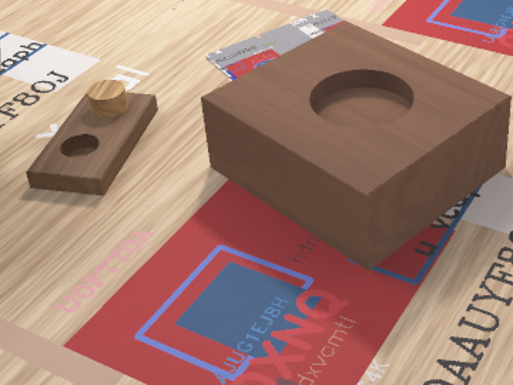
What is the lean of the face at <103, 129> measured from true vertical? 90 degrees.
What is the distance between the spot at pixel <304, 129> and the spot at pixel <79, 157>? 11.5 centimetres.
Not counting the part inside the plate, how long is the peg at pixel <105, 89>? 1.1 centimetres.
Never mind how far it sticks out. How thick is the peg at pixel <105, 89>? 1.8 centimetres.
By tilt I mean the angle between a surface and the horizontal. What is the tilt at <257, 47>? 0 degrees.
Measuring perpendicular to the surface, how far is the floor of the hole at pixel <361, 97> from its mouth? 1.0 centimetres.
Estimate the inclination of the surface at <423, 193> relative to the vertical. 0 degrees.
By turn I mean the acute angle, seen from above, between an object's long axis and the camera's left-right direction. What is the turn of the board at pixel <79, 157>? 75 degrees.
